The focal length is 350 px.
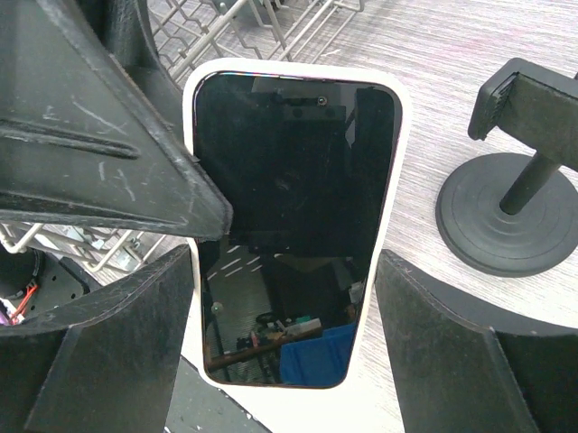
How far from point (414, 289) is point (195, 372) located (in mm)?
297

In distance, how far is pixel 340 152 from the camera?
0.395ft

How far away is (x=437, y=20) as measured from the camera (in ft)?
1.299

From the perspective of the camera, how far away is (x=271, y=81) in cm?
11.1

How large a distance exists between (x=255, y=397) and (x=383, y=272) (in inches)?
9.41

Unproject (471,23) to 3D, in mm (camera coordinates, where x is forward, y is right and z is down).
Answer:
(382, 198, -211)

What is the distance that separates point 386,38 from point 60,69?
39.3 centimetres

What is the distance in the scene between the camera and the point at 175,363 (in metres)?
0.123

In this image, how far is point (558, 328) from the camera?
0.068 m

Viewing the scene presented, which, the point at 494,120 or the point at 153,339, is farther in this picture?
the point at 494,120

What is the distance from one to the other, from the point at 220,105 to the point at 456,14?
39.5 cm

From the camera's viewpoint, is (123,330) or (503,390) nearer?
(503,390)

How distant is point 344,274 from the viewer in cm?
14.4

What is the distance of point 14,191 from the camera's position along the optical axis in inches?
4.02

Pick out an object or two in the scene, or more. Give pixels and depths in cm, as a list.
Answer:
- phone (293, 225): 13.4 cm

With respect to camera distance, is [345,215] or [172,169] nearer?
[172,169]

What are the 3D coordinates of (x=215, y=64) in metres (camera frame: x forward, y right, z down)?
(0.108, -0.023, -0.047)

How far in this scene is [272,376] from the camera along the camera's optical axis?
169 mm
